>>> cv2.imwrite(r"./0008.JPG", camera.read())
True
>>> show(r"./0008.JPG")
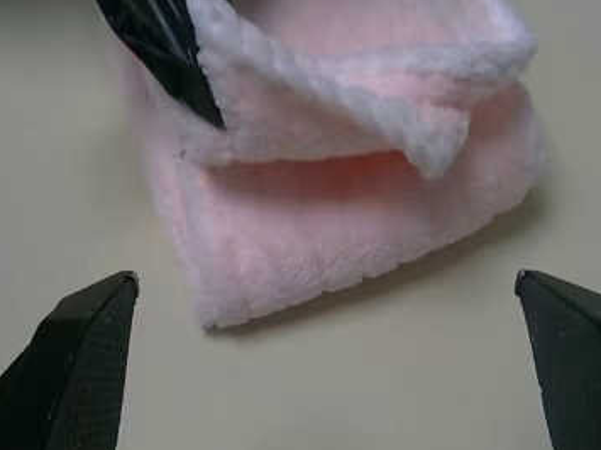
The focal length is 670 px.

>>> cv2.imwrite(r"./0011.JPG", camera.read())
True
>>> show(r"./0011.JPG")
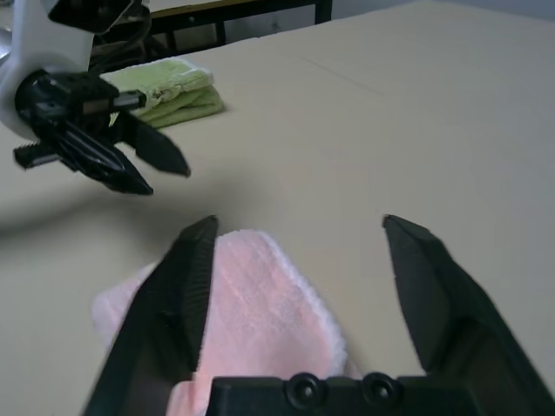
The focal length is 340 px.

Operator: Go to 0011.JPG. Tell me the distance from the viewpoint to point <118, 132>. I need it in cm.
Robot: Somewhere near 28.0 centimeters.
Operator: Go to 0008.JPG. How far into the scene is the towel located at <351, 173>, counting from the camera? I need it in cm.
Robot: Estimated at 25.4 centimeters.
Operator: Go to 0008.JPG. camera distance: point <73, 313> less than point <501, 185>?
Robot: yes
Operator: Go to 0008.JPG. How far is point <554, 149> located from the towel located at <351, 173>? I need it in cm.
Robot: Best guess: 10.0 centimeters.
